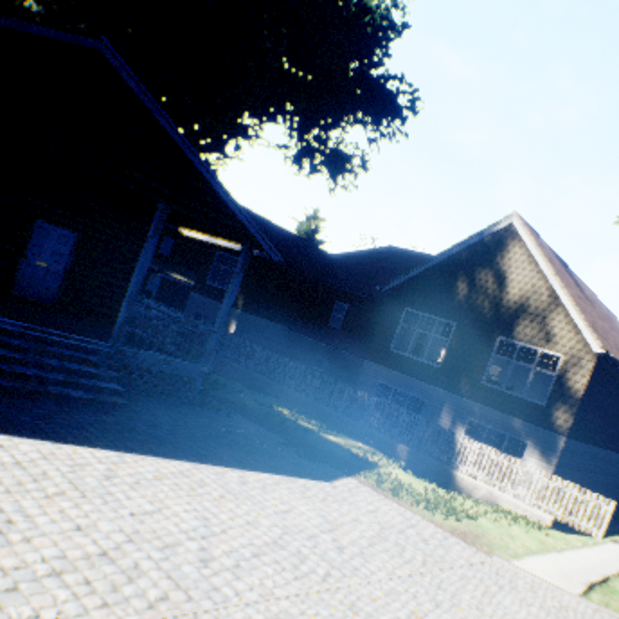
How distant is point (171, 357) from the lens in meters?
15.1

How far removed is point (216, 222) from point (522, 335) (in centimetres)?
1287

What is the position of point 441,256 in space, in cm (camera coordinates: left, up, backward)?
(-589, 226, -2500)

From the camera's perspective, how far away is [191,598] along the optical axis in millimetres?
5902

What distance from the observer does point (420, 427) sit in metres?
21.0

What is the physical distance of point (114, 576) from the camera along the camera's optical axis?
233 inches

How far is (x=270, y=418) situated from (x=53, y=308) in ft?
22.2

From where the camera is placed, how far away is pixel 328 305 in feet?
120

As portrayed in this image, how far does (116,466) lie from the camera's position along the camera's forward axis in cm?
918

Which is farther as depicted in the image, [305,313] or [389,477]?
[305,313]

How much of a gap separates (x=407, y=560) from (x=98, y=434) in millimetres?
5766

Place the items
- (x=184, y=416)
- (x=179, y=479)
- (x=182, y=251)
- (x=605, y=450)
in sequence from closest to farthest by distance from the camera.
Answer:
(x=179, y=479)
(x=184, y=416)
(x=605, y=450)
(x=182, y=251)

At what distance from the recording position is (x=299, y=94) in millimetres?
37123

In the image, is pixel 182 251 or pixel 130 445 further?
pixel 182 251

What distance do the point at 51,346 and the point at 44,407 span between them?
2.42 meters

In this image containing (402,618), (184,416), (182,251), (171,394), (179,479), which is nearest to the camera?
(402,618)

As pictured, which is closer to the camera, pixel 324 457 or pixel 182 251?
pixel 324 457

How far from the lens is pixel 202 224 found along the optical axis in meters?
15.2

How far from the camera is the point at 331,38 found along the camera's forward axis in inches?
1292

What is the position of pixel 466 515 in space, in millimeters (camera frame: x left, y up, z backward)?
(-3875, -5077, -13265)

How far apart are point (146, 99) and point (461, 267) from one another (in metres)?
15.5

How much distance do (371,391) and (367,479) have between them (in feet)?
40.8

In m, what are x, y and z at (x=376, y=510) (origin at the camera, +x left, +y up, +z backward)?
(-1.40, -4.12, -11.33)
